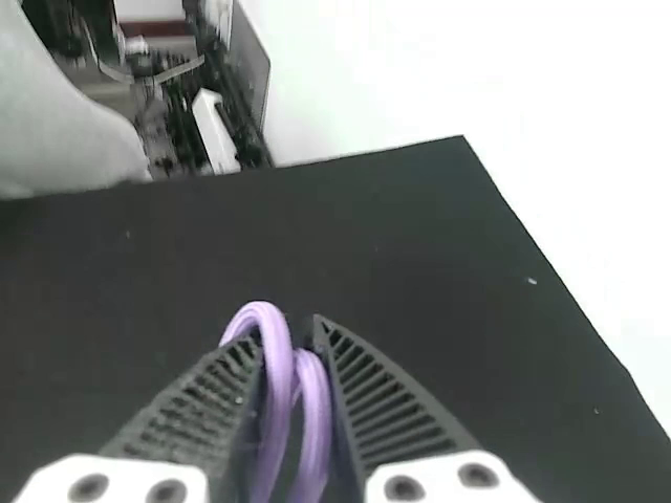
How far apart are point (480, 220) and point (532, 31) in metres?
0.153

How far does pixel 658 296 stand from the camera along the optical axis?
1.087 ft

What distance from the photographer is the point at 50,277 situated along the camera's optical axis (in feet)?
1.128

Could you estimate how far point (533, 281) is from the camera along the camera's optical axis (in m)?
0.395

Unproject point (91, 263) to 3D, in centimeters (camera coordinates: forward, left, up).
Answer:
(35.3, 17.5, -1.2)

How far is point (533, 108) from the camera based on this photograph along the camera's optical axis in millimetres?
390

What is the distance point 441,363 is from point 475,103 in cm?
24.8

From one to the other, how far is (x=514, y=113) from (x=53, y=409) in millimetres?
413

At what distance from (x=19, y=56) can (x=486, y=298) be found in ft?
1.413

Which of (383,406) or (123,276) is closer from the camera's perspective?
(383,406)

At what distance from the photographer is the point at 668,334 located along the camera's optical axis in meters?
0.332

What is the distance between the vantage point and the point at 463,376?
34.7cm

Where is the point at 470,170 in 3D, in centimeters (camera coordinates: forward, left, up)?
(44.7, -13.2, 7.3)

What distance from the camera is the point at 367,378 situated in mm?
107

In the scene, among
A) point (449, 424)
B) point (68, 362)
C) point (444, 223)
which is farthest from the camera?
point (444, 223)

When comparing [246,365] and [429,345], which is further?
[429,345]

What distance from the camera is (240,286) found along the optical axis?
35.9cm

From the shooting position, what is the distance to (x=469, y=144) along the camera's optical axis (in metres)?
0.465

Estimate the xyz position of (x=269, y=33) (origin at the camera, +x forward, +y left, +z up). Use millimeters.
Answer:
(917, 114, 413)

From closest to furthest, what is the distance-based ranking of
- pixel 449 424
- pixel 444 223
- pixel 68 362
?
pixel 449 424, pixel 68 362, pixel 444 223

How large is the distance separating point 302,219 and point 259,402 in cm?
29.3

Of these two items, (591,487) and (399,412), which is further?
(591,487)

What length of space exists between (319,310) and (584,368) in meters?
0.206
